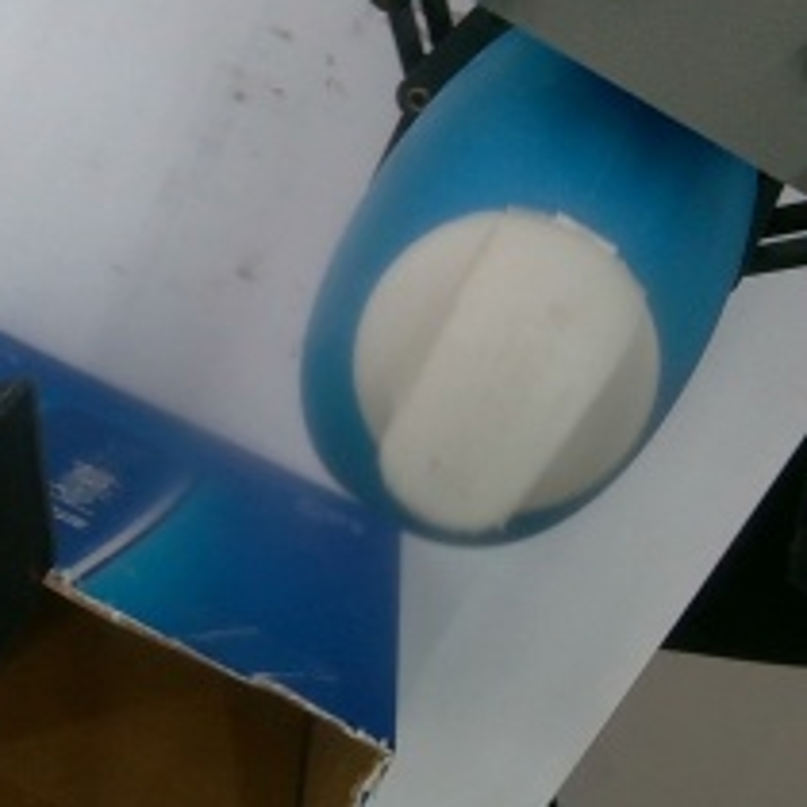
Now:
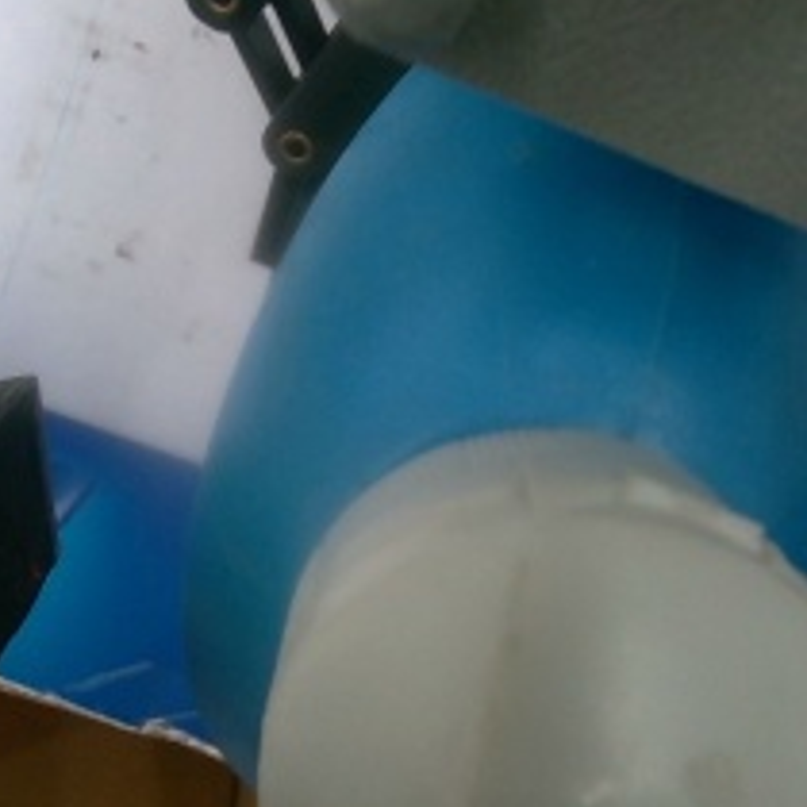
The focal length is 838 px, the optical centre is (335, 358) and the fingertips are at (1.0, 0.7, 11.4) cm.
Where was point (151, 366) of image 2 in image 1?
[259, 377]
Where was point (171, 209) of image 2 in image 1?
[288, 237]
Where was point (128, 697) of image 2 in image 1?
[241, 652]
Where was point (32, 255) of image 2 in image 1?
[162, 270]
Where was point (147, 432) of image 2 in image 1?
[244, 434]
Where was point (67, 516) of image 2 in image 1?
[180, 499]
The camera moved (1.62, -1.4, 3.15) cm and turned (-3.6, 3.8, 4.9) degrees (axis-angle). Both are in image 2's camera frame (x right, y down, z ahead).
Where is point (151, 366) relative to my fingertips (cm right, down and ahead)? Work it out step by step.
Match in image 1: (259, 377)
Lens distortion: small
Corrected for the turn = (259, 377) rotated by (3.6, -3.8, -4.9) degrees = (202, 333)
Parallax in x = 202 − 151 = 51 px
Pixels from centre = 202 − 335 = -133 px
Depth = (focal length × move right − pixels from centre × move ahead) / parallax = (838 × 1.62 − (-133) × 3.15) / 51 = (1357.56 − (-418.95)) / 51 = 1776.51 / 51 = 34.8 cm
Right of the camera = (x − centre x) × depth / focal length = (151 − 335) × 34.8 / 838 = -7.6 cm
Down from the camera = (y − centre y) × depth / focal length = (366 − 358) × 34.8 / 838 = 0.3 cm
From the fingertips = (right, down, depth) − fingertips = (-7.6, 0.3, 34.8) − (1.0, 0.7, 11.4) = (-8.6, -0.4, 23.4) cm
Between the fingers? no
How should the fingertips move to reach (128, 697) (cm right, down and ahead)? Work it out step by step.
Match in image 1: (241, 652)
Lens distortion: small
Corrected for the turn = (241, 652) rotated by (3.6, -3.8, -4.9) degrees = (210, 606)
Parallax in y = 606 − 697 = -91 px
Pixels from centre = 606 − 358 = 248 px
Depth = (focal length × move down − pixels from centre × move ahead) / parallax = (838 × (-1.4) − 248 × 3.15) / (-91) = (-1173.2 − 781.2) / (-91) = -1954.4 / (-91) = 21.5 cm
Right of the camera = (x − centre x) × depth / focal length = (128 − 335) × 21.5 / 838 = -5.3 cm
Down from the camera = (y − centre y) × depth / focal length = (697 − 358) × 21.5 / 838 = 8.7 cm
From the fingertips = (right, down, depth) − fingertips = (-5.3, 8.7, 21.5) − (1.0, 0.7, 11.4) = (-6.3, 8.0, 10.1) cm
Between the fingers? no
